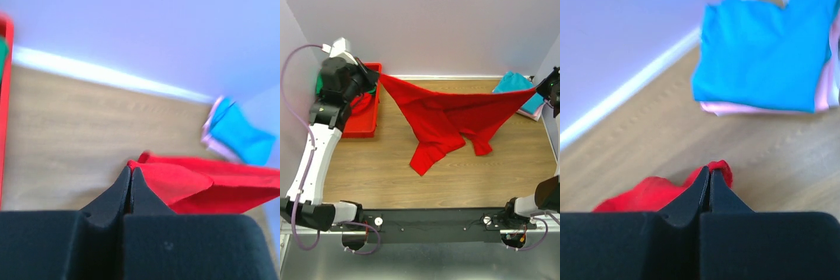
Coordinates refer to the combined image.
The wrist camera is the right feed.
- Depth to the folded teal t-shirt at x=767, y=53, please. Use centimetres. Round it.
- 38 centimetres
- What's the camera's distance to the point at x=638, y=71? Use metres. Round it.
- 0.59 metres
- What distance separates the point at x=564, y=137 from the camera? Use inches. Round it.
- 27 inches
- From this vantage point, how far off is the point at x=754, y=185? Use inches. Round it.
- 17 inches
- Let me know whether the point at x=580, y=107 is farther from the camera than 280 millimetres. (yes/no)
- yes
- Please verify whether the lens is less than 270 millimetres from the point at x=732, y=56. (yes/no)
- no
